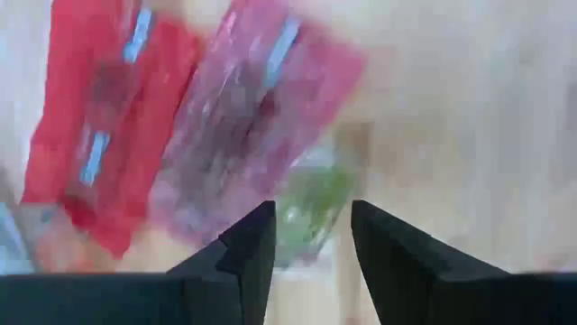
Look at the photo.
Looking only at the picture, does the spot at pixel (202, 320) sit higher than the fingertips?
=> no
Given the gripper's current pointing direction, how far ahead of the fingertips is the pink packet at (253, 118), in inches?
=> 0.9
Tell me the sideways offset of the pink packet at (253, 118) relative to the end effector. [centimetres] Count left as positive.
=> 2.6
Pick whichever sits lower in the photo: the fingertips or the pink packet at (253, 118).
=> the fingertips
